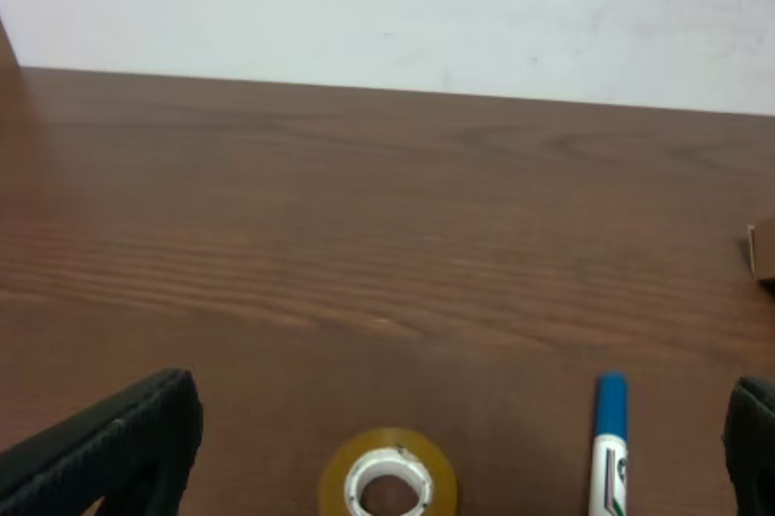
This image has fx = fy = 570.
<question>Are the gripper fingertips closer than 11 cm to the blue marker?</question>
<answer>nope</answer>
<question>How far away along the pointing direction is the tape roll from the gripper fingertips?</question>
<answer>About 9.7 cm, forward only.</answer>
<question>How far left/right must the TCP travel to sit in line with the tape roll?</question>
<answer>Just about 2.7 cm to the left.</answer>
